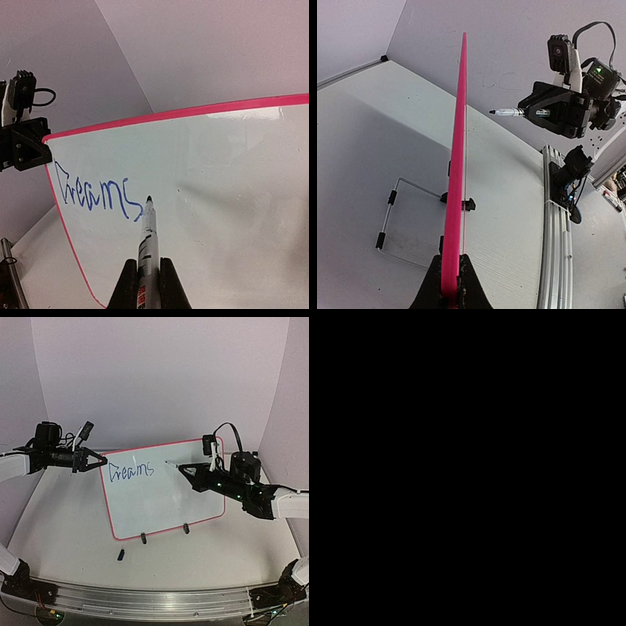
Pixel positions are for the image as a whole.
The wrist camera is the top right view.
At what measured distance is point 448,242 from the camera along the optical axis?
73 millimetres

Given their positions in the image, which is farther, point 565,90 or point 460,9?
point 460,9

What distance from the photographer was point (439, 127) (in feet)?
2.02

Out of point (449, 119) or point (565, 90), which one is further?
point (449, 119)

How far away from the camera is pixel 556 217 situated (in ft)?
1.92

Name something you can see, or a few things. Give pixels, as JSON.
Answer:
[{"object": "wire stand", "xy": [387, 217]}]

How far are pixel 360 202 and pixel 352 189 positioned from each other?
0.104 ft

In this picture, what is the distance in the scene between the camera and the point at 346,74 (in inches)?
23.23

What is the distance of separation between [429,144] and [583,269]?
0.54 meters

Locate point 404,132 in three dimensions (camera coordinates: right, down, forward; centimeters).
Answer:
(-16.8, -5.6, 52.8)

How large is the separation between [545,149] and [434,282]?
82.5cm

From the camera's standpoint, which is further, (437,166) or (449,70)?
(449,70)

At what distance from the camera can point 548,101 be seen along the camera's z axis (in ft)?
0.90

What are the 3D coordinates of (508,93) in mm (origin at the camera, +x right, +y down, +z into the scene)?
(143, -226, 792)

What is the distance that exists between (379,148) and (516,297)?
42.6 cm

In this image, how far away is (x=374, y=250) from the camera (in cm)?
30.7

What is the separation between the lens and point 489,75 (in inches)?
30.37

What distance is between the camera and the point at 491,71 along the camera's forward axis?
0.76m
